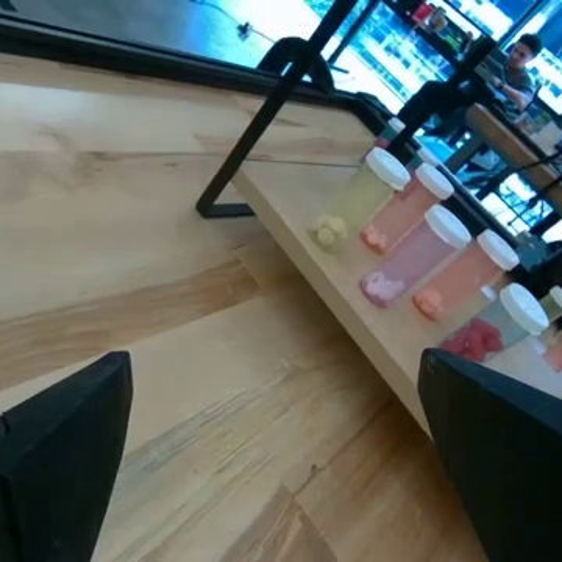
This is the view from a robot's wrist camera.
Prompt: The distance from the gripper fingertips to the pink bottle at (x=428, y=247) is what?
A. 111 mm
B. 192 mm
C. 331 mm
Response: B

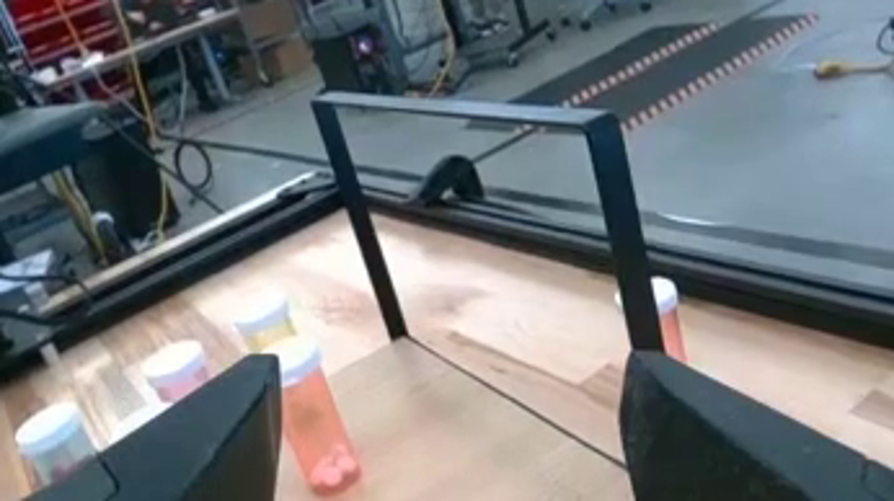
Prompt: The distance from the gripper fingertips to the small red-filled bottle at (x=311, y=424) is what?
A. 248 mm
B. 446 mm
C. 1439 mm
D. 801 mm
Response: A

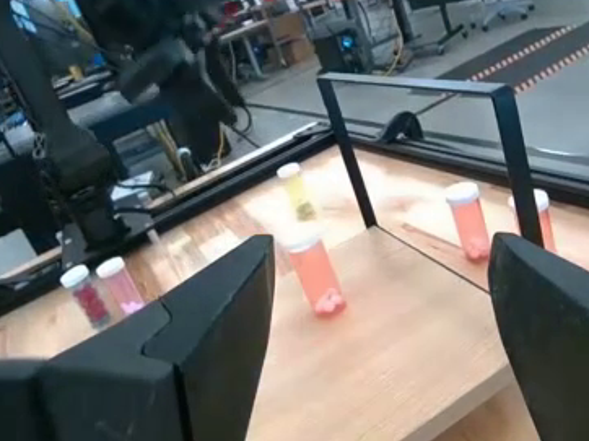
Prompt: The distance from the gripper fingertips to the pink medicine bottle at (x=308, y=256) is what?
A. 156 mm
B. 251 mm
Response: B

